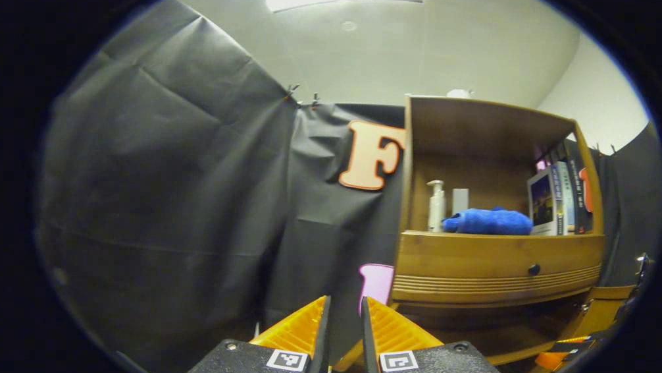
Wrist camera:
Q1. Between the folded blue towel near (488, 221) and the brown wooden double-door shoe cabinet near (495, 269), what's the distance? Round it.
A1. roughly 0.11 metres

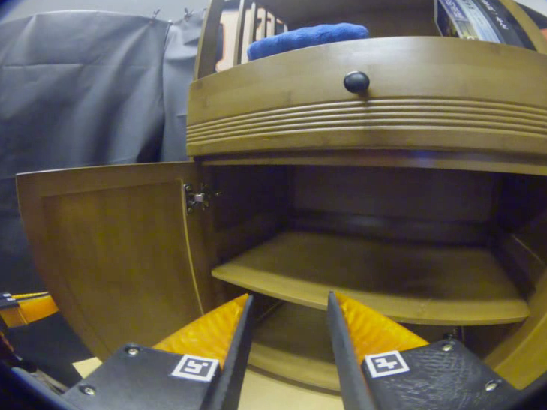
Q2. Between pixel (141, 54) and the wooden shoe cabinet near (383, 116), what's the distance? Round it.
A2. roughly 1.06 metres

